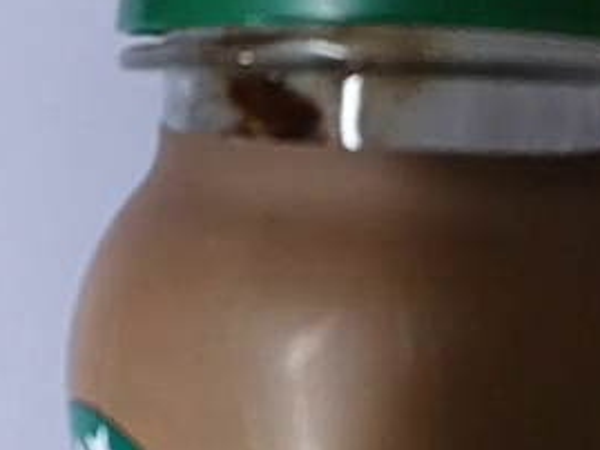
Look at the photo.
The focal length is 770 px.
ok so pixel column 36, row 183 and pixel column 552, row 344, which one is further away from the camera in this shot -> I'd go with pixel column 36, row 183.
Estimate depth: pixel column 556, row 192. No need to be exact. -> Close to 4 cm.
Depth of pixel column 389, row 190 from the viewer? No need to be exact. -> The depth is 4 cm.
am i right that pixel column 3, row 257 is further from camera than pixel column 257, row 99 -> Yes.
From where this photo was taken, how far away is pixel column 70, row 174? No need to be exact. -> I'd say 63 cm.
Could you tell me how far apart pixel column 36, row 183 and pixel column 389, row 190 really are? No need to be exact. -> Looks like 62 cm.
